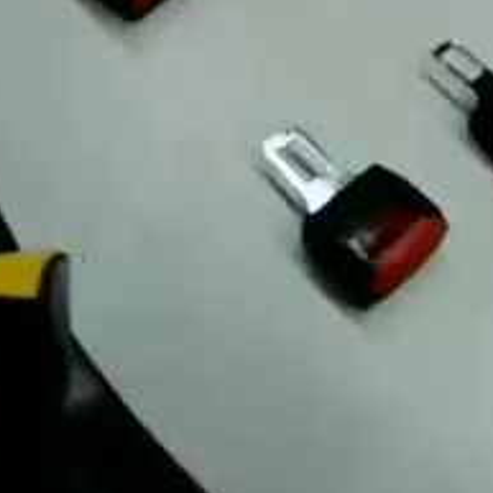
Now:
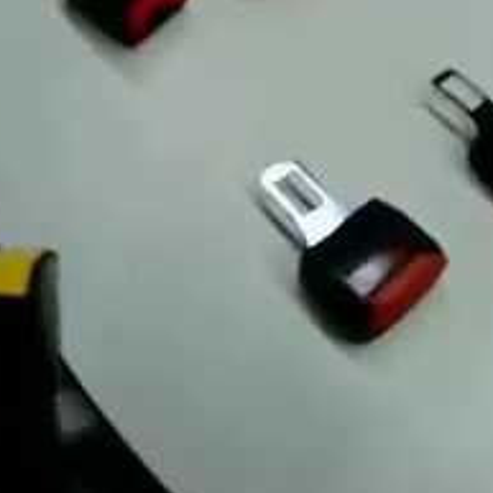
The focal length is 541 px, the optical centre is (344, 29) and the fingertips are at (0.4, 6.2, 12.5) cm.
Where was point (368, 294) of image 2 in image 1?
[371, 258]
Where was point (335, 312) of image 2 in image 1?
[338, 277]
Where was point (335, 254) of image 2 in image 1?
[338, 220]
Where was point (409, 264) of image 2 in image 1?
[411, 229]
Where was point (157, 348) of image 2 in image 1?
[163, 318]
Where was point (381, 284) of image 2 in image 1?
[384, 249]
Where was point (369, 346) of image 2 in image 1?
[372, 310]
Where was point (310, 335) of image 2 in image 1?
[313, 300]
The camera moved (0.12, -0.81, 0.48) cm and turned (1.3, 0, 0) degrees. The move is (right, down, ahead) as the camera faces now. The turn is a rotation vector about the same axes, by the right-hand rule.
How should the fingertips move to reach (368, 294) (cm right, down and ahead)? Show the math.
In image 1: (371, 258)
Lens distortion: too large to triangulate
Estimated depth ≈ 18.9 cm
Right of the camera ≈ 0.9 cm
Down from the camera ≈ 10.1 cm
From the fingertips = (right, down, depth) - fingertips = (0.9, 10.1, 18.9) - (0.4, 6.2, 12.5) = (0.5, 3.9, 6.4) cm
Between the fingers? no
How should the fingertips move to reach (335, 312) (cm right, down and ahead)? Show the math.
In image 1: (338, 277)
Lens distortion: too large to triangulate
Estimated depth ≈ 19.4 cm
Right of the camera ≈ -0.3 cm
Down from the camera ≈ 11.3 cm
From the fingertips = (right, down, depth) - fingertips = (-0.3, 11.3, 19.4) - (0.4, 6.2, 12.5) = (-0.7, 5.1, 6.9) cm
Between the fingers? no
